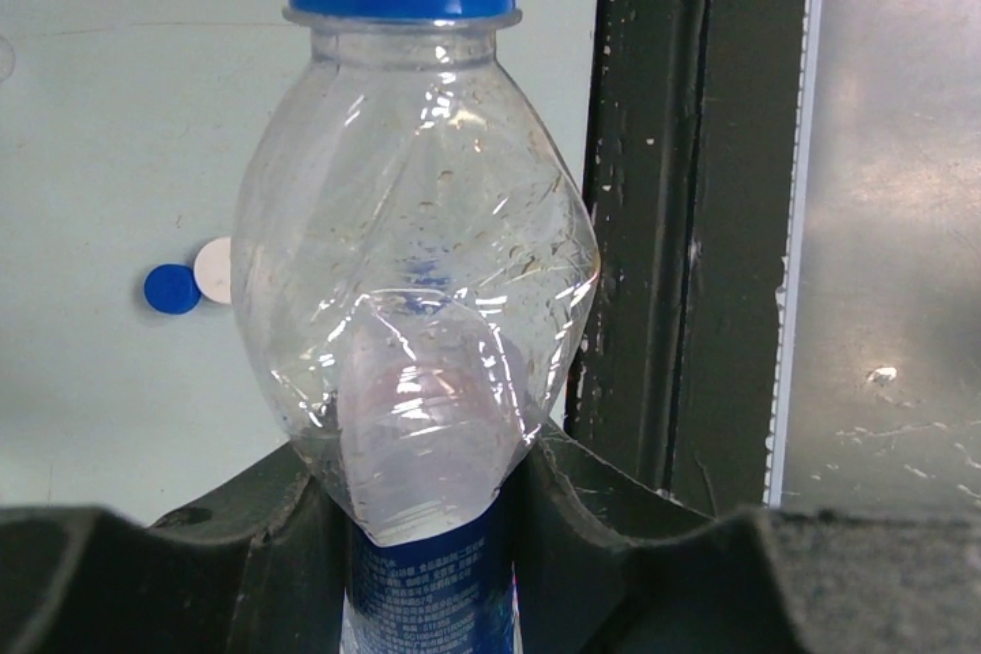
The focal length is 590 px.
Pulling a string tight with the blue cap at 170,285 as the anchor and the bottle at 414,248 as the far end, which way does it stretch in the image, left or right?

Right.

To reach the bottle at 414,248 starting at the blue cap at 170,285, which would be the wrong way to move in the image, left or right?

Left.

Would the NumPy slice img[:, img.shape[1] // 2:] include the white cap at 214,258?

No.

